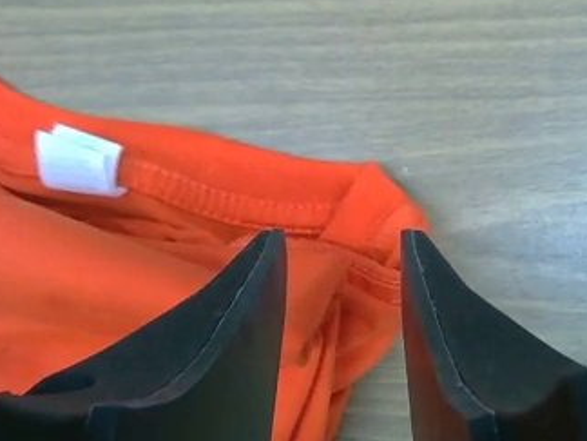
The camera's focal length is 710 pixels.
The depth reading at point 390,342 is 9.1 inches.
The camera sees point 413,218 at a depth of 8.9 inches.
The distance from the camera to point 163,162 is 9.7 inches.
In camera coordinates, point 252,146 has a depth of 9.9 inches.
